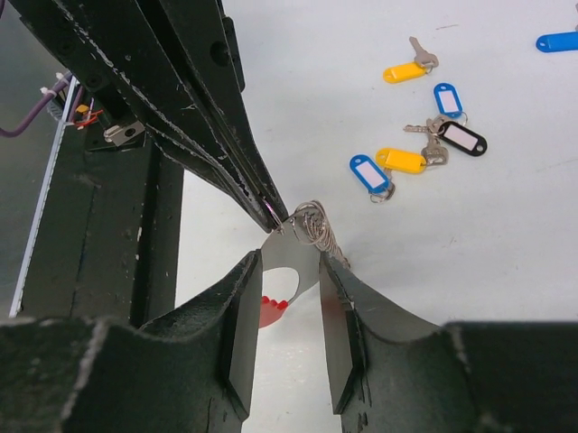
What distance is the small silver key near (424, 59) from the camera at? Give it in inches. 15
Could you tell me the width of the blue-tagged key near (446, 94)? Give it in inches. 1
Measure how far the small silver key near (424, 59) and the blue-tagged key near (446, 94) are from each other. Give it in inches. 2
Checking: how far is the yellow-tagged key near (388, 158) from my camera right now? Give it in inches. 14
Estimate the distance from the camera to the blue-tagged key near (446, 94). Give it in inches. 14
